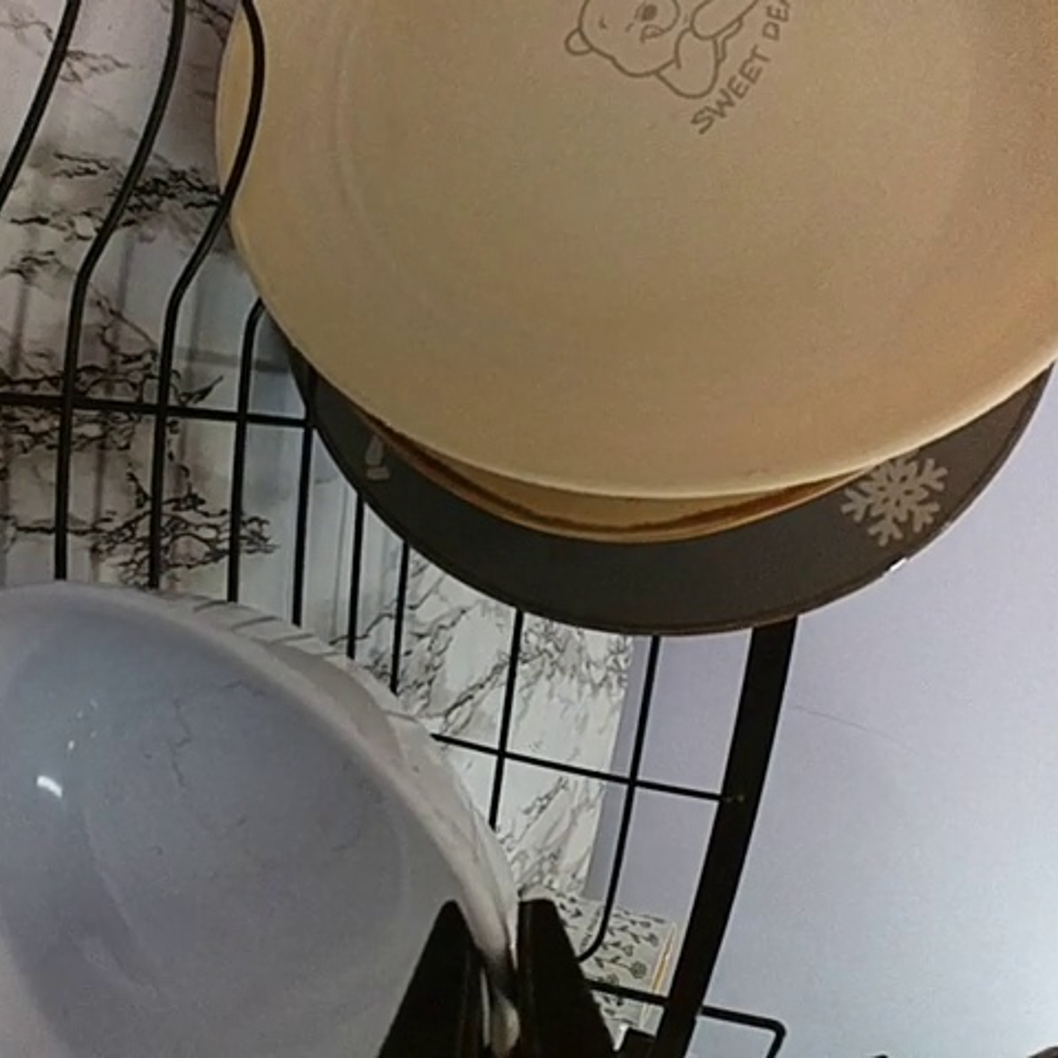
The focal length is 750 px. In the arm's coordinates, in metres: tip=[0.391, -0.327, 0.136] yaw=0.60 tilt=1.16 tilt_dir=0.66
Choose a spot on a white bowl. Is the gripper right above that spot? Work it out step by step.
White bowl: at (166, 836)
Going straight down, the gripper lands at: (116, 775)
Gap right in the picture ≈ 0.003 m
Gap up in the picture ≈ -0.014 m
Picture right, in the arm's axes = (cos(yaw), sin(yaw)) = (cos(0.60), sin(0.60)) = (0.825, 0.565)
Picture up, in the arm's axes = (-sin(yaw), cos(yaw)) = (-0.565, 0.825)
Move = gap right × picture right + gap up × picture up = 0.003 × (0.825, 0.565) + (-0.014) × (-0.565, 0.825) = (0.010, -0.010) m
Goal = tip + move = (0.391, -0.327) + (0.010, -0.010) = (0.401, -0.337) m
Distance to move = √(0.010² + (-0.010)²) = 0.014 m
Lined up (within 0.02 m)? 0.014 < 0.02, so yes
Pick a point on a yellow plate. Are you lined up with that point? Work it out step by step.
Yellow plate: at (618, 247)
Going straight down, the gripper lands at: (116, 775)
Gap right in the picture ≈ 0.081 m
Gap up in the picture ≈ 0.088 m
Picture right, in the arm's axes = (cos(yaw), sin(yaw)) = (cos(0.60), sin(0.60)) = (0.825, 0.565)
Picture up, in the arm's axes = (-sin(yaw), cos(yaw)) = (-0.565, 0.825)
Move = gap right × picture right + gap up × picture up = 0.081 × (0.825, 0.565) + 0.088 × (-0.565, 0.825) = (0.017, 0.118) m
Goal = tip + move = (0.391, -0.327) + (0.017, 0.118) = (0.408, -0.209) m
Distance to move = √(0.017² + 0.118²) = 0.119 m
Lined up (within 0.02 m)? 0.119 ≥ 0.02, so no
